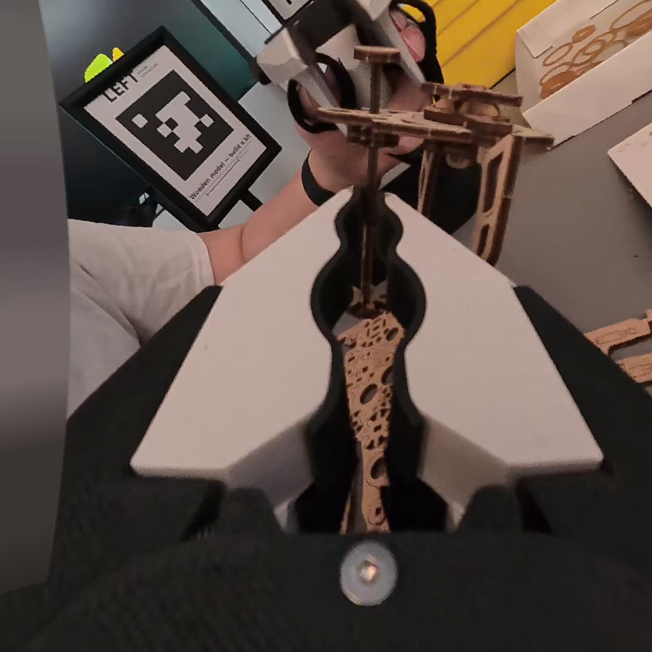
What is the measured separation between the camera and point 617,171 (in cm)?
23.7

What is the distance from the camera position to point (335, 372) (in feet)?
0.265

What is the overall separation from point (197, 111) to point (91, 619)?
964 mm

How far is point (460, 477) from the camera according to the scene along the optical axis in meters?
0.072

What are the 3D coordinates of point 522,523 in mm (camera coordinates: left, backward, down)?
(-24, -63, 23)

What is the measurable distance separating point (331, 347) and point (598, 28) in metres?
0.429

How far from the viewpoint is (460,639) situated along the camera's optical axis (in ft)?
0.167

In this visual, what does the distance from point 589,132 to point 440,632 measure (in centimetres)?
31.4

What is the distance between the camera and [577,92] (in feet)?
0.869

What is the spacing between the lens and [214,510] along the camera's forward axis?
67 millimetres

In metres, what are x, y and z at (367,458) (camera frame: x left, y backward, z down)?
(-0.022, -0.252, 0.061)

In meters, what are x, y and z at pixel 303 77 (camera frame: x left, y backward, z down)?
(0.010, -0.197, -0.108)

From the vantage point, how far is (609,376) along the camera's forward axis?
0.075 meters

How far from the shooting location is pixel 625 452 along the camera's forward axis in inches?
2.61

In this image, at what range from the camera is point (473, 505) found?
63mm
